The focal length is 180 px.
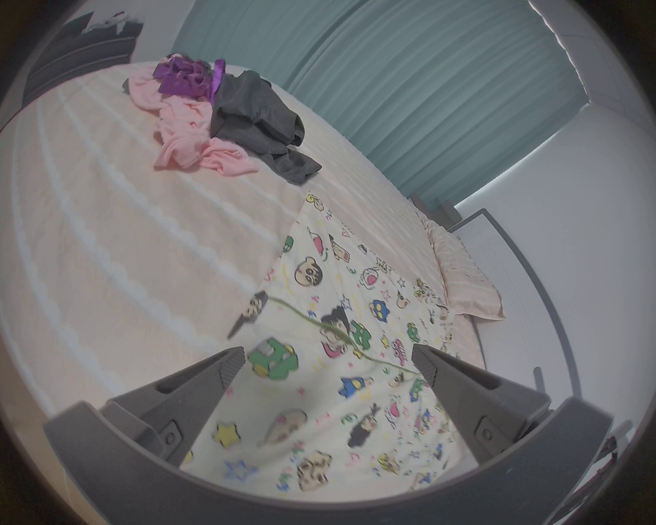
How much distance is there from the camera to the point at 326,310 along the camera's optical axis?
0.759ft

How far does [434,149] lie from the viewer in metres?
1.168

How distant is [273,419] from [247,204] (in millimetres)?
271

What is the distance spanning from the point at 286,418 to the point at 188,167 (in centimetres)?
34.6

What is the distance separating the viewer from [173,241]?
0.154m

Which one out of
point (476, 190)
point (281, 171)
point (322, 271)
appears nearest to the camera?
point (322, 271)

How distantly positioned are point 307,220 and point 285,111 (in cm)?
26.7

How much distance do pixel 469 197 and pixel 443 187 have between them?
0.272m

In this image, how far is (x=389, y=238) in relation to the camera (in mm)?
527

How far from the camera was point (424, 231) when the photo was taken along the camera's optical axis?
3.130 feet

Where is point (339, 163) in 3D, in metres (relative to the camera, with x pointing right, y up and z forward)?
(0.046, 0.370, 0.608)

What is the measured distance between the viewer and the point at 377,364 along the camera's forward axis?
0.799 feet

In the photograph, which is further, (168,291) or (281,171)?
(281,171)

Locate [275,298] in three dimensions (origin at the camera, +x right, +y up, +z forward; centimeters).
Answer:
(-6.0, -4.2, 20.0)

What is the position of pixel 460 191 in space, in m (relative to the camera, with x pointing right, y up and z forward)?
(1.272, 0.676, 1.373)

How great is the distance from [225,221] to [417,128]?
5.163 ft

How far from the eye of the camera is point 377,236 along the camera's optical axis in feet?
1.556

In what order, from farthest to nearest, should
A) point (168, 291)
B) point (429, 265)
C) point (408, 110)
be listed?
point (408, 110)
point (429, 265)
point (168, 291)

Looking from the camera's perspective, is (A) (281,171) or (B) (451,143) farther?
(B) (451,143)

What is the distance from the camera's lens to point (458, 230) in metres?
1.204

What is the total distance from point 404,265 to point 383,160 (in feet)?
4.051

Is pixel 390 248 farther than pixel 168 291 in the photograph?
Yes

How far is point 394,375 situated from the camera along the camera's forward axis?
0.254 metres
